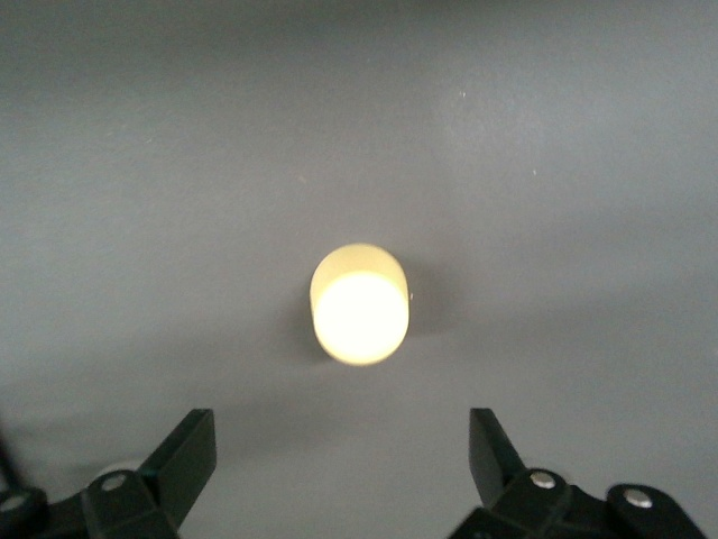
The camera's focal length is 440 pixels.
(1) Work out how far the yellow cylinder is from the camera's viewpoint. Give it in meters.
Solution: 0.259
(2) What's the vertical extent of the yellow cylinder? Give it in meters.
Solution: 0.083
